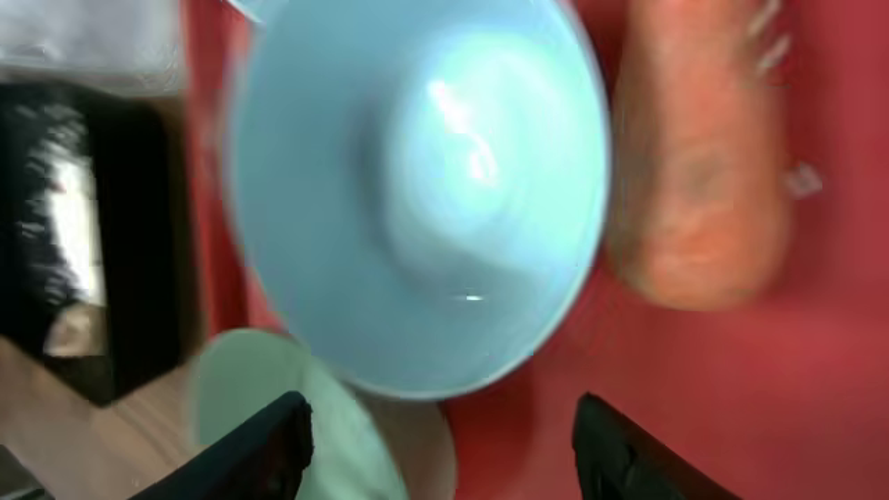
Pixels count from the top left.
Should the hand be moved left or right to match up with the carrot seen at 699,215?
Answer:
Right, as far as I can tell.
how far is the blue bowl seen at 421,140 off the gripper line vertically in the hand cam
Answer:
1.6 in up relative to the gripper axis.
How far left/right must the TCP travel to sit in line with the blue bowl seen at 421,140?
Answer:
Roughly 0.3 in to the left.
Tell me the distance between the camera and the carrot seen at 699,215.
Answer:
I'd estimate 3.7 in.
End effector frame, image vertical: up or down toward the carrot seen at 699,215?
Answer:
It's up.
